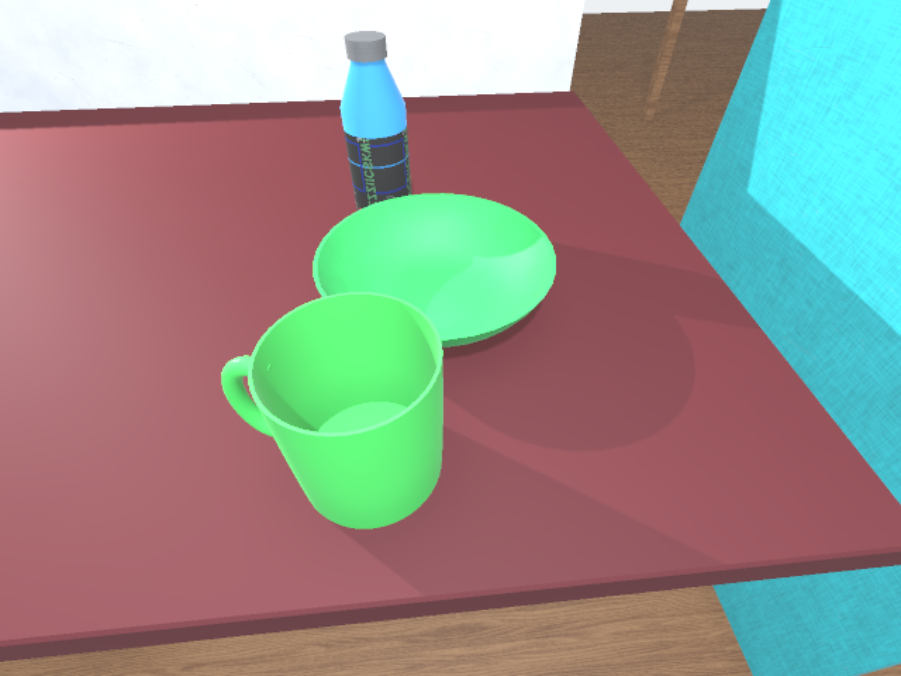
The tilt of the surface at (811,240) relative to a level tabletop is 90 degrees.
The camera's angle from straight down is 44 degrees.
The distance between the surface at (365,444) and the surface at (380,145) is 27.2 centimetres.
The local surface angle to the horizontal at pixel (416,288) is 0 degrees.
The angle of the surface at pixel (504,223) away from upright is 31 degrees.
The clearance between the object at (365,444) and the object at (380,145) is 18.7 centimetres.
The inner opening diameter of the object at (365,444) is 8.3 centimetres.
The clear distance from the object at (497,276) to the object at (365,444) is 1.8 centimetres.
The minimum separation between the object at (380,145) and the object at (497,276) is 0.5 centimetres.
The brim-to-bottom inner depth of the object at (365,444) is 9.0 centimetres.
